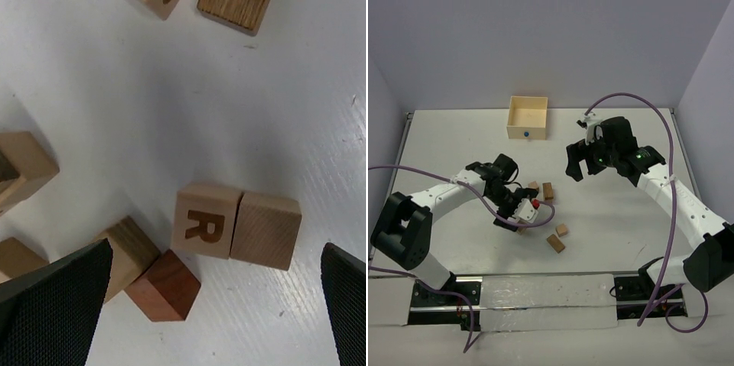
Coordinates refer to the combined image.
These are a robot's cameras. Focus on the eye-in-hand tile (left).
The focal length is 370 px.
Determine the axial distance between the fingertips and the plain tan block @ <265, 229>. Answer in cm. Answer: 2.2
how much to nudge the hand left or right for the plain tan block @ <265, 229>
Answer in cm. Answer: right 2.3
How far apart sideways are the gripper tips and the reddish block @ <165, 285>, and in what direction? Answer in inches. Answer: left 1.0
